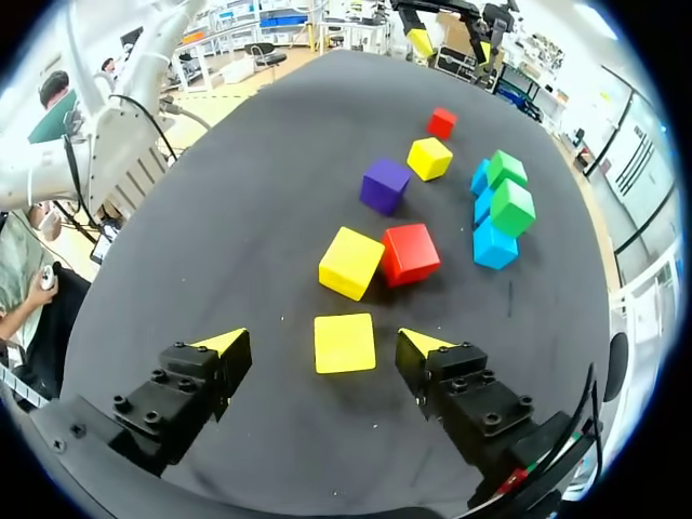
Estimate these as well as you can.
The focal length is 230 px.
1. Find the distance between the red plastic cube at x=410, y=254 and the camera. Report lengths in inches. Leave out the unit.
5.2
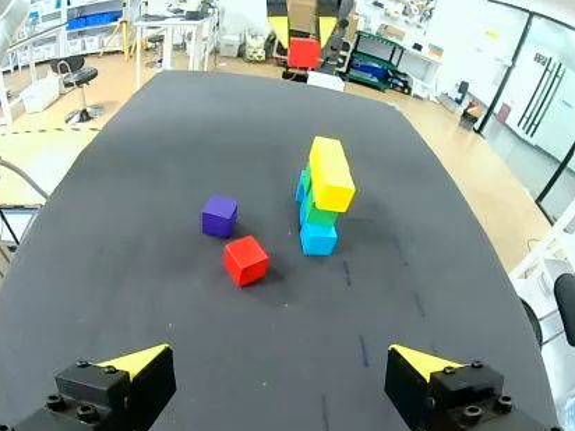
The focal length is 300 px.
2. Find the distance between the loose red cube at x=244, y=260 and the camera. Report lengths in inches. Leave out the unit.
10.2
